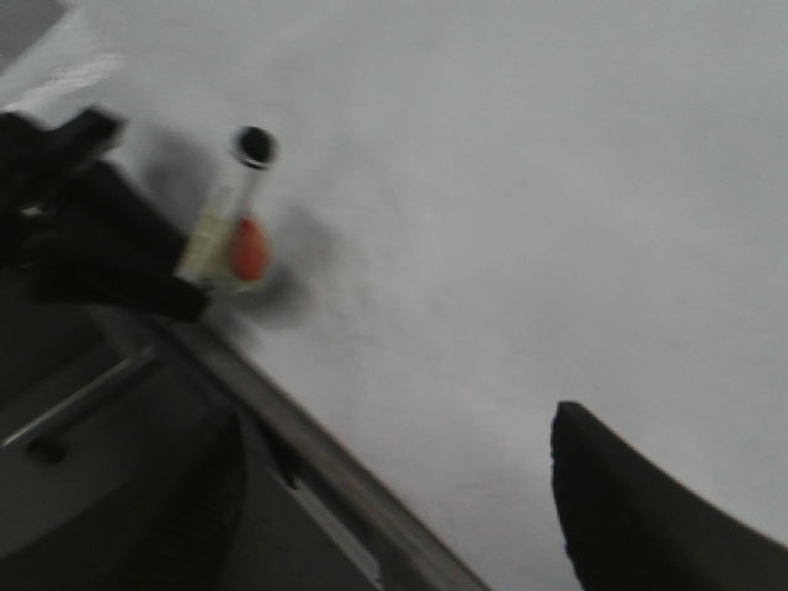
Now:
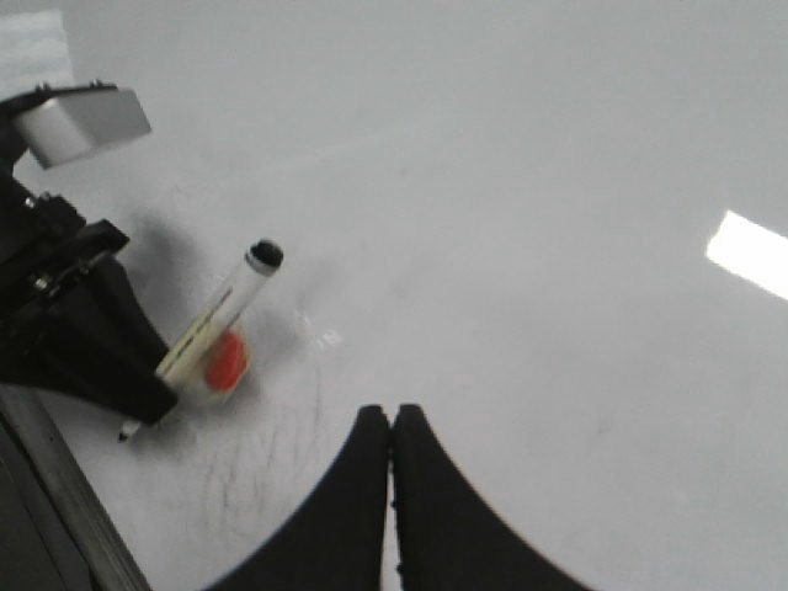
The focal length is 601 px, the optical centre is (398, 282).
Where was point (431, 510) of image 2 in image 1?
on the gripper
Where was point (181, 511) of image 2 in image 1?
[287, 325]
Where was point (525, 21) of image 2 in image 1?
out of view
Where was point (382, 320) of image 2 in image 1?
[427, 77]
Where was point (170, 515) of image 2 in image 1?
[278, 331]
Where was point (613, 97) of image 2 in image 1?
out of view
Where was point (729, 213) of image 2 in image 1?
out of view
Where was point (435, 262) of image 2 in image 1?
out of view
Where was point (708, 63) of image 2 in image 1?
out of view
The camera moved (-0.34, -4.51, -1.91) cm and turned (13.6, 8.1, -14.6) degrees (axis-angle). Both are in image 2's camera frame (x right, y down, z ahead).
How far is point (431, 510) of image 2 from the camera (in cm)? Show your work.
In image 1: it moves with the camera, so can't triangulate
Depth ≈ 7.7 cm
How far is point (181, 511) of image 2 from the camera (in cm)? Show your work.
In image 1: (287, 325)
Lens distortion: small
Without the rotation = (287, 325) rotated by (-13.6, -8.1, 14.6) degrees = (163, 433)
Shift in y = 433 − 511 = -78 px
Pixels from centre = 433 − 282 = 151 px
Depth = (focal length × move down − pixels from centre × move ahead) / shift = (601 × (-4.51) − 151 × (-1.91)) / (-78) = (-2710.51 − (-288.41)) / (-78) = -2422.1 / (-78) = 31.1 cm
